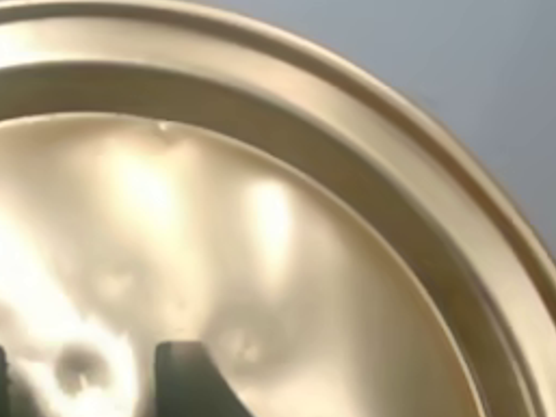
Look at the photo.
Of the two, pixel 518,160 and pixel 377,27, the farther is pixel 518,160.
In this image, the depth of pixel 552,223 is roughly 51.0 centimetres.
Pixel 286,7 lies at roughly 39.6 centimetres from the camera.
